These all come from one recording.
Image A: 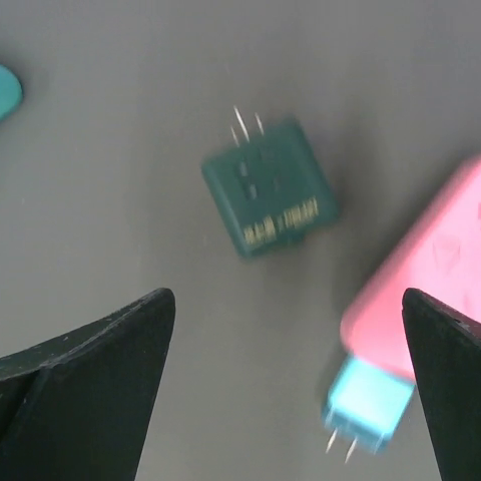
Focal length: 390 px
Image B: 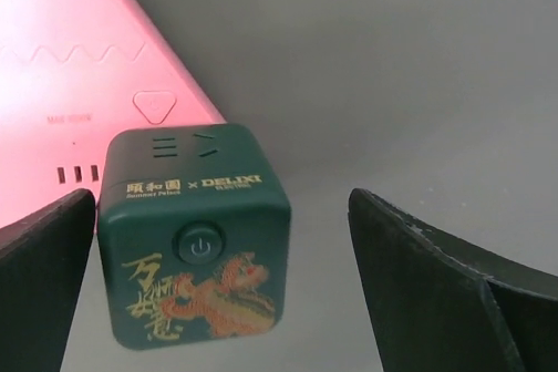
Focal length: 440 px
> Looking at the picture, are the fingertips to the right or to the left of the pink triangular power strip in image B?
right
